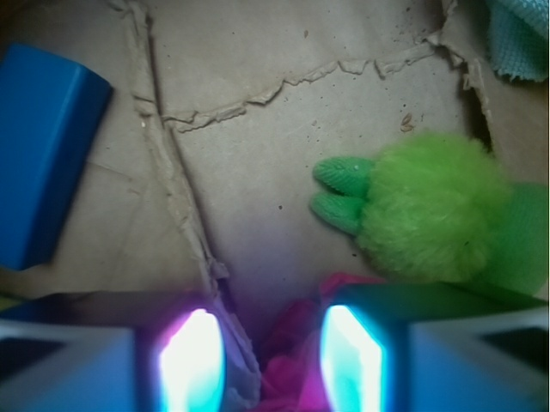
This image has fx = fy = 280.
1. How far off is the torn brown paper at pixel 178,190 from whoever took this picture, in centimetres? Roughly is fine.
In camera coordinates, the torn brown paper at pixel 178,190 has a depth of 9 centimetres.
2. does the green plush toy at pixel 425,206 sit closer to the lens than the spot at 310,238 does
yes
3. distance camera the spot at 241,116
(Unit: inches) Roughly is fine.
The z-distance from the camera to the spot at 241,116 is 4 inches.
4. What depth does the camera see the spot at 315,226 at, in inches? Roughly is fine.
Looking through the camera, the spot at 315,226 is about 4 inches away.
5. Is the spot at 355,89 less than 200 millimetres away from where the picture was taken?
yes
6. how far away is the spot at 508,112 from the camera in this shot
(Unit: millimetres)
Seen from the camera, the spot at 508,112 lies at a depth of 98 millimetres.
